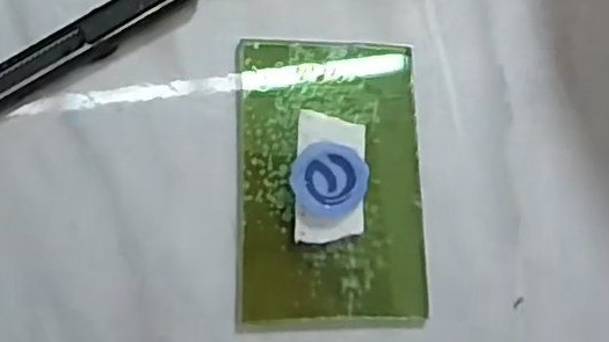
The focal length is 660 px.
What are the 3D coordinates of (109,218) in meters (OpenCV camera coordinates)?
(-0.074, 0.018, 0.248)

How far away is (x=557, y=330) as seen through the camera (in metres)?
0.26

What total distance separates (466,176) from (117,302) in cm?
13.9

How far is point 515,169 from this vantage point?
0.26 m

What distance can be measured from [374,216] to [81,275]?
0.11 metres

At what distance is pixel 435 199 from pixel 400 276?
31 millimetres

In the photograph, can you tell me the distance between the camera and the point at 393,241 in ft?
0.83

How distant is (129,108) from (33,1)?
0.186 feet

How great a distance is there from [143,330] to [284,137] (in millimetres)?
90

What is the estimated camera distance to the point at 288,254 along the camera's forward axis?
0.25 metres

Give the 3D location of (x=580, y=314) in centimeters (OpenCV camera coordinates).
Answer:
(10.0, 5.2, 26.0)

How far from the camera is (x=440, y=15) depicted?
25.7 centimetres

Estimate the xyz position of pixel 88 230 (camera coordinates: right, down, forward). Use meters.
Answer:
(-0.083, 0.023, 0.248)

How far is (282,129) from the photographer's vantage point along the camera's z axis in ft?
0.82

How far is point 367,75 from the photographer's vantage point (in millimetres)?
251

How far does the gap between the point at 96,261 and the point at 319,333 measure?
0.288 feet

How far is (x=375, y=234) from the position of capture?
25.3 cm

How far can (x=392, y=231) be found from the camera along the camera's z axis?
0.829ft
